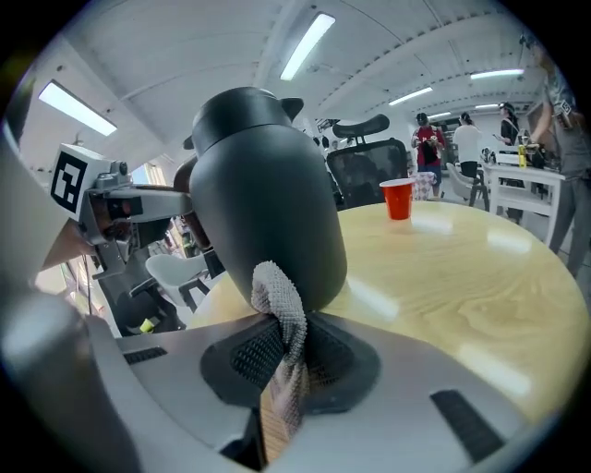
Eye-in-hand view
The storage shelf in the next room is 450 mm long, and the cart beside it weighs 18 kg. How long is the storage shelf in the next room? The storage shelf is 450 mm long.
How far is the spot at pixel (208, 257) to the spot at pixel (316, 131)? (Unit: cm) Somewhere around 371.1 centimetres.
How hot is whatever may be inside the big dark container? I can't tell the temperature of its contents from a photo.
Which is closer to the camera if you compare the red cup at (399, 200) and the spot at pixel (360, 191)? The red cup at (399, 200) is nearer.
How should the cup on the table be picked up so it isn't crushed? Grip it gently by the sides
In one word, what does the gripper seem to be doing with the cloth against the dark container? Wiping
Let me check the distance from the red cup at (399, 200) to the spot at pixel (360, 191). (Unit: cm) 64.5 centimetres or so.
